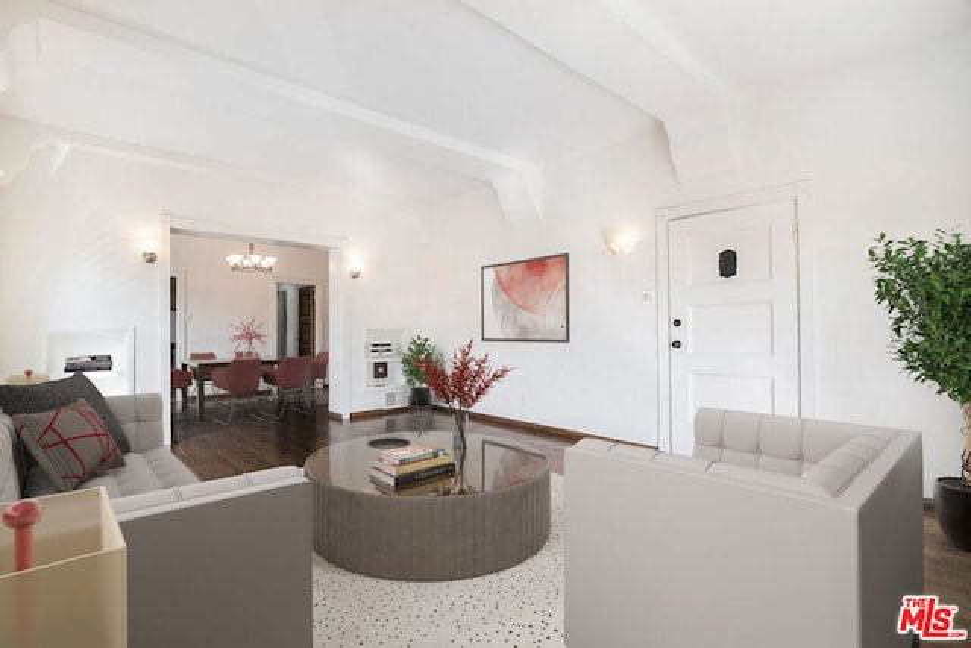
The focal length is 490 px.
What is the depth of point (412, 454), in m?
2.465
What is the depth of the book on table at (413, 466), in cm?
242.4
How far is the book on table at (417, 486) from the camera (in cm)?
233.2
